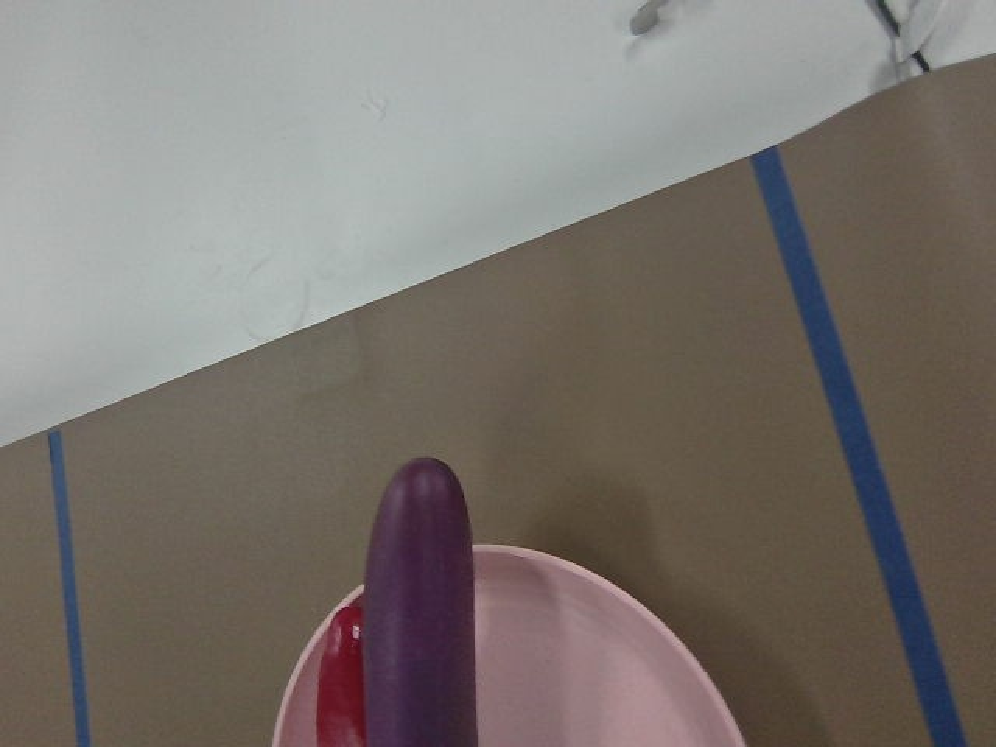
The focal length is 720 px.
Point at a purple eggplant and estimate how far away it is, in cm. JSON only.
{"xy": [420, 559], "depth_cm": 24.6}
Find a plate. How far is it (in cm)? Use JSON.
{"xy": [579, 668], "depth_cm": 28.6}
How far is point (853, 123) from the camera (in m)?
0.272
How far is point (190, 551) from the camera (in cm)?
37.5
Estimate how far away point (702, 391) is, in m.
0.284
